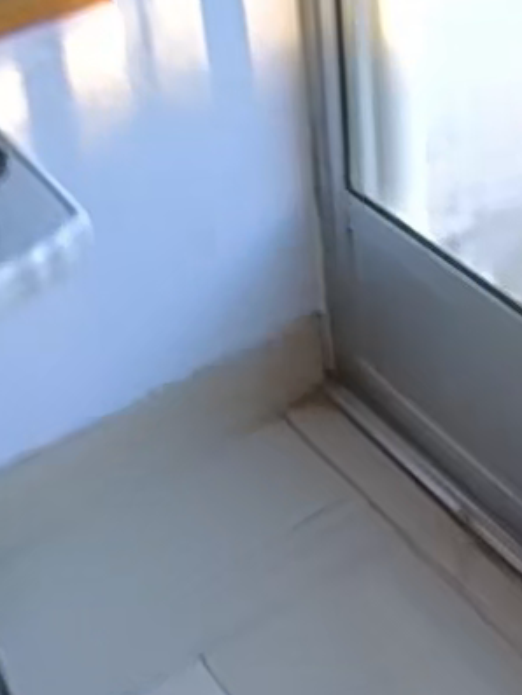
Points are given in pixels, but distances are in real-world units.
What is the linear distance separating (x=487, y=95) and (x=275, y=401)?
60.2 cm

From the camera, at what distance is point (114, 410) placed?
5.768 feet

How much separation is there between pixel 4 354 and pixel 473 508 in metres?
0.708

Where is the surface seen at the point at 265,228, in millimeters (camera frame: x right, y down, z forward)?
(6, -178, 1733)

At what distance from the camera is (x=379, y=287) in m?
1.729

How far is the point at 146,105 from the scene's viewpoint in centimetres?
149.3

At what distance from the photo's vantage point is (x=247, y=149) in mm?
1629

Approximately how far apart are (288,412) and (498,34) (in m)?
0.691

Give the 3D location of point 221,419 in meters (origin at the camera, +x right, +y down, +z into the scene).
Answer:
(-0.062, 0.111, 1.865)

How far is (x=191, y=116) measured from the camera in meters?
1.544

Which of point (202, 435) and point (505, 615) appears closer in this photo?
point (505, 615)

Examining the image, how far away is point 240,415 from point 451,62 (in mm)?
647

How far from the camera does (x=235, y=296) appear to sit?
1.777m

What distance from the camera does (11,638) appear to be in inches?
64.48

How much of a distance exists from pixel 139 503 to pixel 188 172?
525 millimetres

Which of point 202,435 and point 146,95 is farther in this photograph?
point 202,435

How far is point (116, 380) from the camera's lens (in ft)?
5.700

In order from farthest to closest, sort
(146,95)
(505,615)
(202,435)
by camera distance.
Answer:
(202,435) → (505,615) → (146,95)

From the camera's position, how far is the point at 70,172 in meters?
1.474

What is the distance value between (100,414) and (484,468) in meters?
0.562

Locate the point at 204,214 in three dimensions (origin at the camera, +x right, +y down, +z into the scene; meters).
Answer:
(-0.081, -0.191, 1.665)

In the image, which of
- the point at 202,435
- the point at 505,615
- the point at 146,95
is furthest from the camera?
the point at 202,435

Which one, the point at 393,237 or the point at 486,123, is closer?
the point at 393,237
